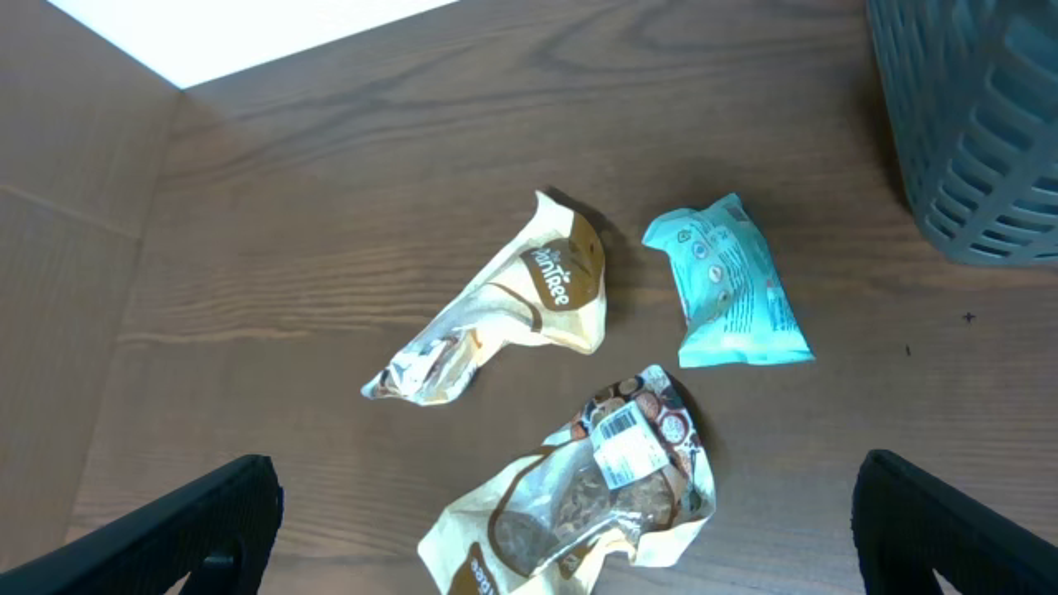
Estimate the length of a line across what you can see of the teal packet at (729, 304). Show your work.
True size ≈ 10.2 cm
Endpoints: (701, 211), (747, 363)
Size in pixels = sqrt((747 - 701)^2 + (363 - 211)^2) = 159 px
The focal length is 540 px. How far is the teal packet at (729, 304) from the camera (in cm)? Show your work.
Distance from the camera = focal length * true size / size in pixels = 540 * 10.2 / 159 = 34.6 cm
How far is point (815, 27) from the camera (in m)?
0.403
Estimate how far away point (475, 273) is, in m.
0.455
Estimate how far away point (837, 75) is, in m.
0.386
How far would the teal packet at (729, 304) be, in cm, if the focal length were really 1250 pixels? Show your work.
Distance from the camera = focal length * true size / size in pixels = 1250 * 10.2 / 159 = 80.2 cm
